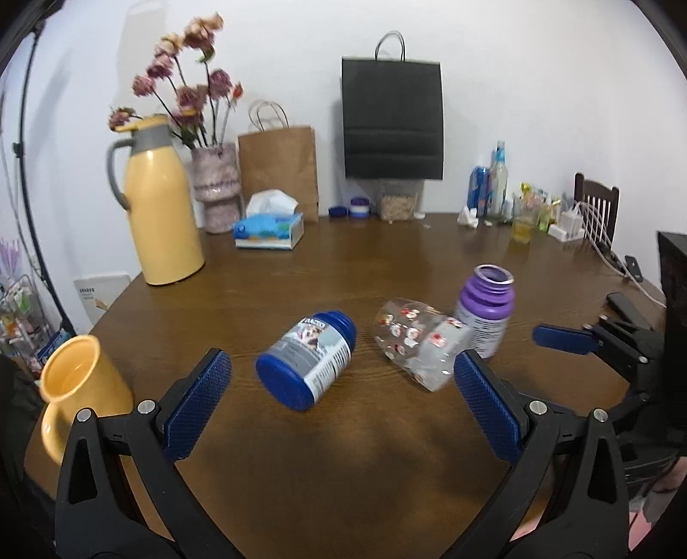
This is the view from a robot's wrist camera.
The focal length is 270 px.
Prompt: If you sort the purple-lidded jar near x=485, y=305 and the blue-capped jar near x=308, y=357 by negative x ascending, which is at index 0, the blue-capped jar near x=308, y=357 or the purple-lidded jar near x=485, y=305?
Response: The purple-lidded jar.

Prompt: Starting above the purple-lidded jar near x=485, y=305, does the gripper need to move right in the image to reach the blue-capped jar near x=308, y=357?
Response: No.

